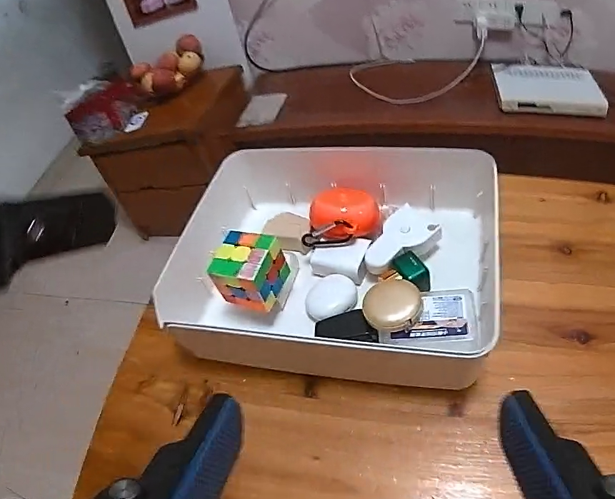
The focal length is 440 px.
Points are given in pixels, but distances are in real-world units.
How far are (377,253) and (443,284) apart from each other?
76 mm

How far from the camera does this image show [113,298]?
149.5cm

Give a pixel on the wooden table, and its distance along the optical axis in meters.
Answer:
[402, 493], 0.312 meters

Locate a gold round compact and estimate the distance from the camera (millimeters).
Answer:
(393, 305), 374 millimeters

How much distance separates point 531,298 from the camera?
0.399m

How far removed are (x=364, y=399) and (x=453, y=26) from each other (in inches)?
50.68

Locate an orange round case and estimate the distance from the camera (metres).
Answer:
(345, 209), 0.459 metres

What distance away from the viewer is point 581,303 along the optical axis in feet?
1.244

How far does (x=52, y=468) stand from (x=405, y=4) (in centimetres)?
183.4

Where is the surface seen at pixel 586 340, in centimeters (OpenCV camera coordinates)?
(26.4, 8.5, 35.2)

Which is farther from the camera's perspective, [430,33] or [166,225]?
[166,225]

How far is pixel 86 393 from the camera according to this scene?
125.0 centimetres

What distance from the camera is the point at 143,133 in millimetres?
1235

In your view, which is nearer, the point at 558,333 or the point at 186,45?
the point at 558,333

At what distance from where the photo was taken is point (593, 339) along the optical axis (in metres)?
0.351

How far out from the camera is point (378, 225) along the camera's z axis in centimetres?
47.5

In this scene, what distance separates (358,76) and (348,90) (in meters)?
0.102

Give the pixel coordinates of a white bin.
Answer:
(488, 272)

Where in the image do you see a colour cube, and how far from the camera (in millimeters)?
(250, 270), 397 millimeters

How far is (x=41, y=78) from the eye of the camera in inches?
82.57

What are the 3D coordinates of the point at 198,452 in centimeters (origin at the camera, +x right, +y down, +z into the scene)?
(-2.5, 4.4, 8.8)
